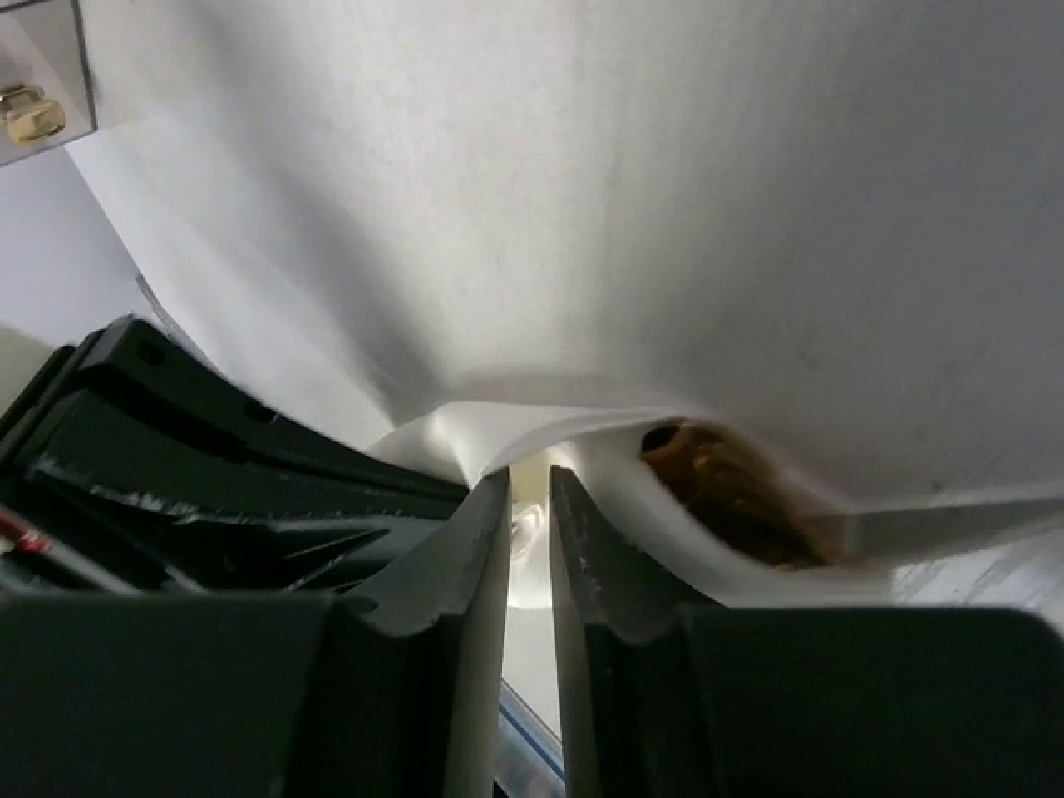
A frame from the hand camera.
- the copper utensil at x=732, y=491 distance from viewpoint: 0.112 m
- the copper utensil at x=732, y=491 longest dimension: 0.034 m
